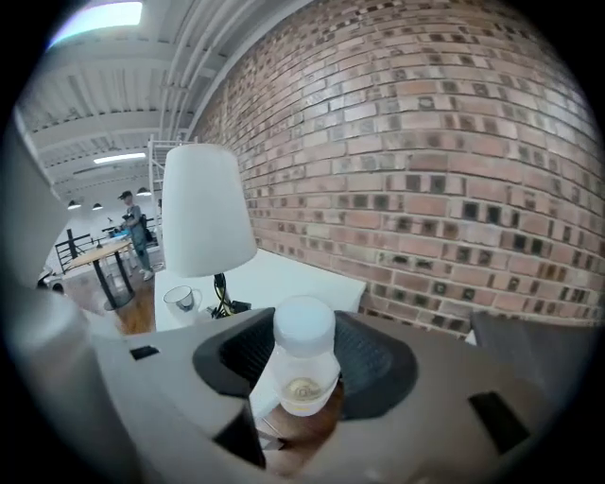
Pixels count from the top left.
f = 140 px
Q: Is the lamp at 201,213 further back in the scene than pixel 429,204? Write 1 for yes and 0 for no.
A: 0
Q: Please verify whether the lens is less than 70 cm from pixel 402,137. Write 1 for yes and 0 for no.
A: 1
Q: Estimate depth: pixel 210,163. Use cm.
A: 15.2 cm
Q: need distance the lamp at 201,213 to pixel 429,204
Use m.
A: 0.502 m
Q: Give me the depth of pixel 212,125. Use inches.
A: 42.1 in
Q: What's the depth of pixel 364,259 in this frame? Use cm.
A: 47.5 cm
